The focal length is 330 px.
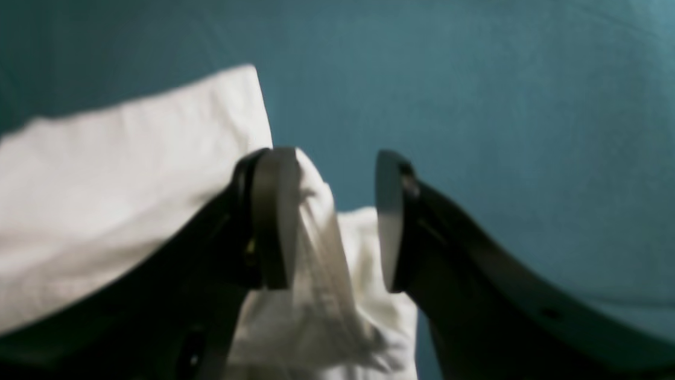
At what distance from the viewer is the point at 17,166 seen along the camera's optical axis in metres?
0.235

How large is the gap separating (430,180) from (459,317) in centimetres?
15.0

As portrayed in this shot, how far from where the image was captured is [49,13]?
0.277m

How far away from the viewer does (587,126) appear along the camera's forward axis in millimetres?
215

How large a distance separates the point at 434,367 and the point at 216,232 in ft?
0.516

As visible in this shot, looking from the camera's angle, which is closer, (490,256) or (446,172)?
(490,256)

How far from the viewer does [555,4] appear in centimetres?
24.1

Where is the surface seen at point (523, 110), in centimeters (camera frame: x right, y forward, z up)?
(12.4, 22.2, 5.3)

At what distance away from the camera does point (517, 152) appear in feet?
0.702

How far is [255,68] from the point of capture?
245mm

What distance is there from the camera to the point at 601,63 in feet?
0.742

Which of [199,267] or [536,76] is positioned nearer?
[199,267]

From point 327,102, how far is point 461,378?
19.5 centimetres

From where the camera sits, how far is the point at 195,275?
0.219 ft

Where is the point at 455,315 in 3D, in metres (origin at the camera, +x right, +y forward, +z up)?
(0.026, 0.072, -0.027)

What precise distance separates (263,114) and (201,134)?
4.7cm

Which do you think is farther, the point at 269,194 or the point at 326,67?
the point at 326,67

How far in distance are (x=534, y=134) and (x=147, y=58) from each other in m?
0.289

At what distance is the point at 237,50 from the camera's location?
0.823ft

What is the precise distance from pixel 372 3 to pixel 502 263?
0.245 meters

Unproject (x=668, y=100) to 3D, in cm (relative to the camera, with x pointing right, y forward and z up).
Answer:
(21.8, 21.6, 5.9)
